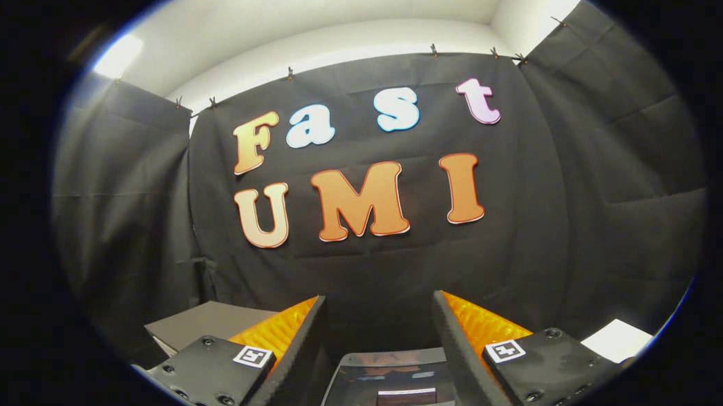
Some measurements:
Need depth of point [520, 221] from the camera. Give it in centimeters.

77.3 centimeters.

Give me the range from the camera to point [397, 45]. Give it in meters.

0.986 meters.

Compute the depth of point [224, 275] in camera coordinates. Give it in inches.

37.7 inches.

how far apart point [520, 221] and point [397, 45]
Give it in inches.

50.9 inches.

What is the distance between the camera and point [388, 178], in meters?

0.862 meters.

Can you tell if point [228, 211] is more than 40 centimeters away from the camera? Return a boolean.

True

